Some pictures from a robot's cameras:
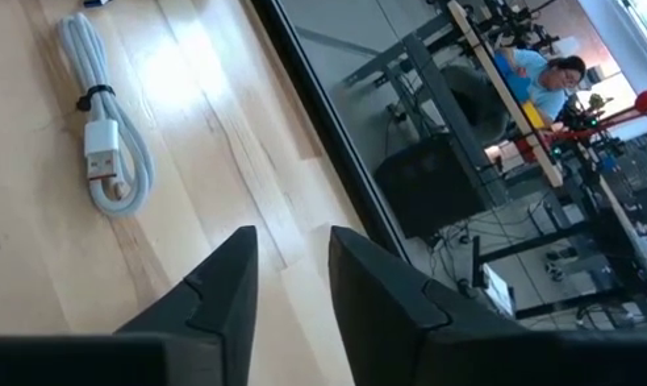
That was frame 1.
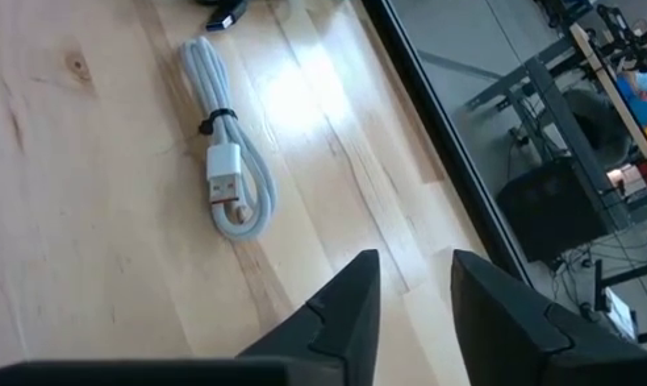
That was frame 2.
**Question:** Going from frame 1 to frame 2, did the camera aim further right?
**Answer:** no

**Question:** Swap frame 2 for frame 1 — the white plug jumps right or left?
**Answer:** left

